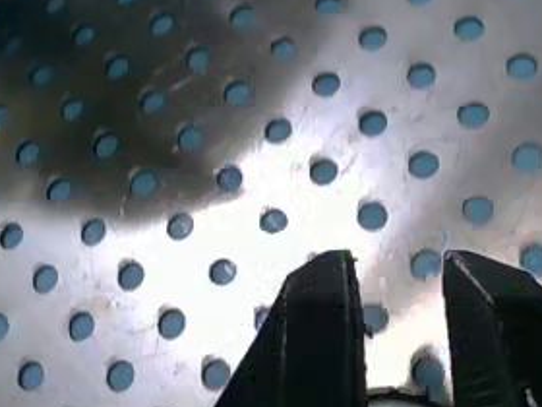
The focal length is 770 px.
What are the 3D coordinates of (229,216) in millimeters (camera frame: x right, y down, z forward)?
(-9, 3, 162)

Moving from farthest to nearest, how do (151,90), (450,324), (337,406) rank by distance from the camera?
(151,90), (450,324), (337,406)

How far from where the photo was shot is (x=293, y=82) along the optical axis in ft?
0.552

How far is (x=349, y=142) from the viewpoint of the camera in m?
0.160

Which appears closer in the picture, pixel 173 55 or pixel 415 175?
pixel 415 175

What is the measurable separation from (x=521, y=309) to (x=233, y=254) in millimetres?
88

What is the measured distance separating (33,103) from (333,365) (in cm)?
13.9

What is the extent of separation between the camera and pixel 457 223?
147 millimetres

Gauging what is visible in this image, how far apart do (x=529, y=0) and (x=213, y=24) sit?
72mm

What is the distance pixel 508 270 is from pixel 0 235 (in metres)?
0.124

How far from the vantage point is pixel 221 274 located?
158 millimetres

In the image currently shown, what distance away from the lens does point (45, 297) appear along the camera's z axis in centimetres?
16.7

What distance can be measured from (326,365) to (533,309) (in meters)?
0.024

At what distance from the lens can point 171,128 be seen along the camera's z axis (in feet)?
0.572

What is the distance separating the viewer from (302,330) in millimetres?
78

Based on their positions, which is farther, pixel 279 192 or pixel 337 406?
pixel 279 192

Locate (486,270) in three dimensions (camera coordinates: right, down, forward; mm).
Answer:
(26, 8, 91)

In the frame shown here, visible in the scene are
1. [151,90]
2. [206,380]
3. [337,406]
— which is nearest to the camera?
[337,406]

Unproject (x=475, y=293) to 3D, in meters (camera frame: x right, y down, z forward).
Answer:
(0.023, 0.010, 0.085)

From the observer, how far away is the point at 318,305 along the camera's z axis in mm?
81

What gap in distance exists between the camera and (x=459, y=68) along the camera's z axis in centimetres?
15.7

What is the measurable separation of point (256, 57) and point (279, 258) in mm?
48
